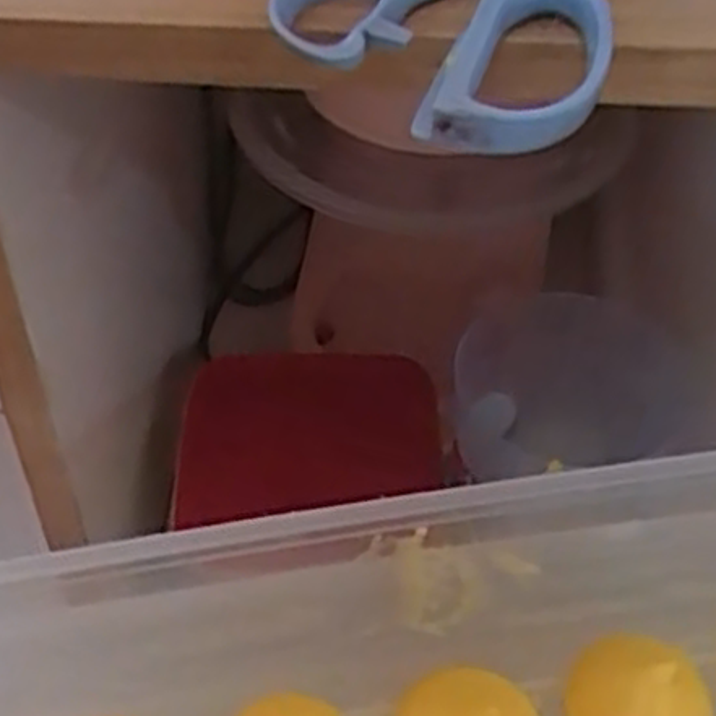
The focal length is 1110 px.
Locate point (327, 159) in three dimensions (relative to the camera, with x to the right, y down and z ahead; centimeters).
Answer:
(-1.4, -8.9, 49.6)

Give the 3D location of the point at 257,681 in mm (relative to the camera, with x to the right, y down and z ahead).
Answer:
(-32, 103, 351)

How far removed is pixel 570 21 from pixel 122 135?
0.25 m

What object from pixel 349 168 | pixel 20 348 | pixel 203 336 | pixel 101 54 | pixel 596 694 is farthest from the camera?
pixel 203 336

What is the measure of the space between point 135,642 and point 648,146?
274mm

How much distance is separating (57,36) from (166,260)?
40.1 cm

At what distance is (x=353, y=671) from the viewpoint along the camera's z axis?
361 mm

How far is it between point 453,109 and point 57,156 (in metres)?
0.23

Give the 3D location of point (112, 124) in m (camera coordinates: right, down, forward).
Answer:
(-0.099, -0.094, 0.443)

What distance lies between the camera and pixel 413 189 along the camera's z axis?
1.641 feet

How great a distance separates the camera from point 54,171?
43.5 cm

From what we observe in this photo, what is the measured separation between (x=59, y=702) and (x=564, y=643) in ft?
0.53

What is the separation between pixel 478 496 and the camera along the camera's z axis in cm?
30.8

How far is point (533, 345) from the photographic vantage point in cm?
54.5

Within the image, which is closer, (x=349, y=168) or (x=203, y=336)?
(x=349, y=168)

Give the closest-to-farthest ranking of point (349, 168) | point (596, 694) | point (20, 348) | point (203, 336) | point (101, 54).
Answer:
point (101, 54)
point (596, 694)
point (20, 348)
point (349, 168)
point (203, 336)

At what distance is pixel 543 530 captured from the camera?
334mm

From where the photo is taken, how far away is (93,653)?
0.33 meters

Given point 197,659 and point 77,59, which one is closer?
point 77,59

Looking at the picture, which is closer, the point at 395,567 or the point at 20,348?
the point at 395,567

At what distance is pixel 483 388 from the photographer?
0.57m

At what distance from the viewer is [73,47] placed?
0.29m

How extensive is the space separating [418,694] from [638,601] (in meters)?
0.08
